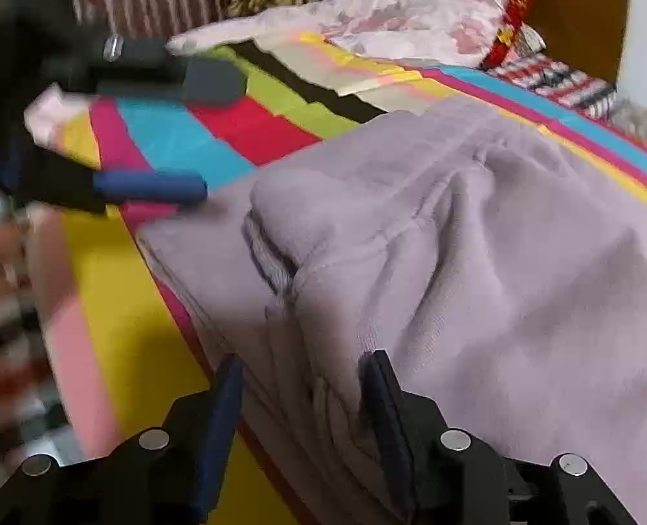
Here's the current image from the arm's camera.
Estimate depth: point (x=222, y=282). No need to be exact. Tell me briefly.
Looks like 7 inches.
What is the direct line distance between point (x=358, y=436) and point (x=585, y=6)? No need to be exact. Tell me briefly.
I get 64 inches.
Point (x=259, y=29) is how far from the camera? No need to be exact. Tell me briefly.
Roughly 45 inches from the viewpoint.
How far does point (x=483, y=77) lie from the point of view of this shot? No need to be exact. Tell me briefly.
Estimated at 19 inches.
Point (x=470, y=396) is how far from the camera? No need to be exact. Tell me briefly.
About 5 inches.
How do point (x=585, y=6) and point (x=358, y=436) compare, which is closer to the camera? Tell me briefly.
Closer: point (x=358, y=436)
